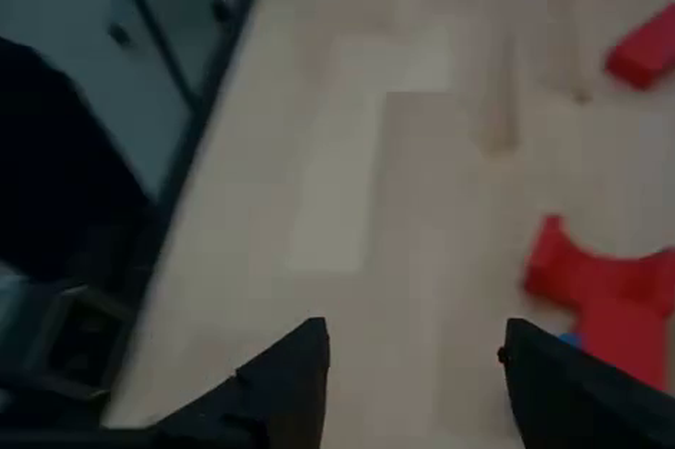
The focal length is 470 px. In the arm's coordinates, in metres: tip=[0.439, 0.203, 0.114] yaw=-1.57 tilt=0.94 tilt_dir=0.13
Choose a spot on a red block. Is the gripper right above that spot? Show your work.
Red block: at (575, 277)
Where the gripper would land: (434, 438)
Offset right in the image ~ 0.070 m
Offset up in the image ~ 0.064 m
Image right, in the arm's axes = (cos(yaw), sin(yaw)) = (cos(-1.57), sin(-1.57)) = (0.001, -1.000)
Image up, in the arm's axes = (-sin(yaw), cos(yaw)) = (1.000, 0.001)
Move = offset right * image right + offset up * image up = 0.070 * (0.001, -1.000) + 0.064 * (1.000, 0.001) = (0.064, -0.070) m
New position = tip + move = (0.439, 0.203) + (0.064, -0.070) = (0.503, 0.133) m
Length of the move = sqrt(0.064**2 + (-0.070)**2) = 0.095 m
Lined up (within 0.02 m)? 0.095 >= 0.02, so no
